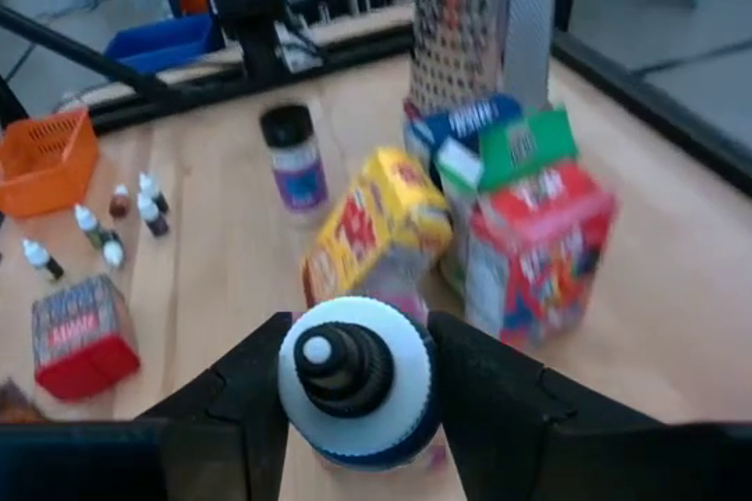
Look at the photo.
L/R offset from the jaws to the small dark bottle at (155, 221) - 6.9 inches left
the small dark bottle at (155, 221) ahead of fingertips along the approach axis - 13.8 inches
